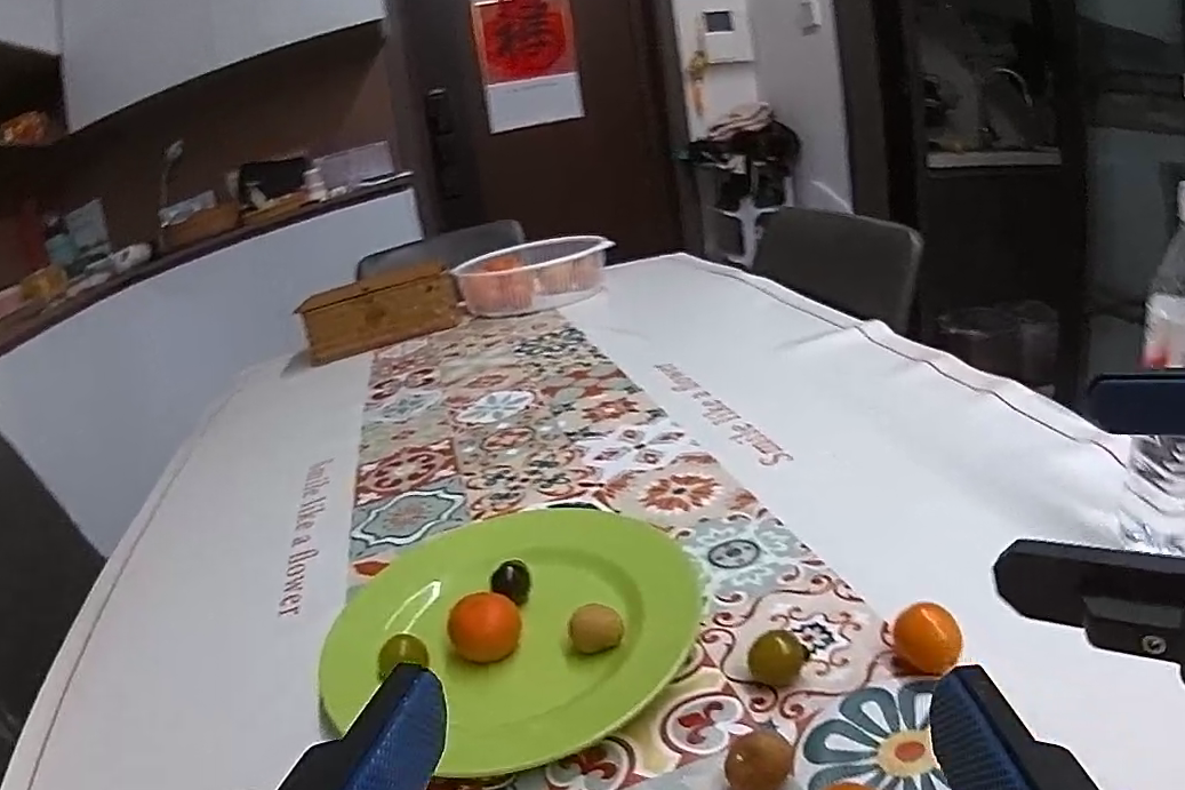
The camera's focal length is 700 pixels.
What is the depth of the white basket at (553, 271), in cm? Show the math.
Real size ≈ 23.7 cm
Edges: (460, 291), (604, 262)
Size in the image = √((604 − 460)² + (291 − 262)²) = 147 px
Distance = focal length × real size ÷ size in the image = 700 × 23.7 ÷ 147 = 112.9 cm
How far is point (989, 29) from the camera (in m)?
2.382
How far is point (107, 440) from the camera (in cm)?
126.2
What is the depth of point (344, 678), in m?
0.340
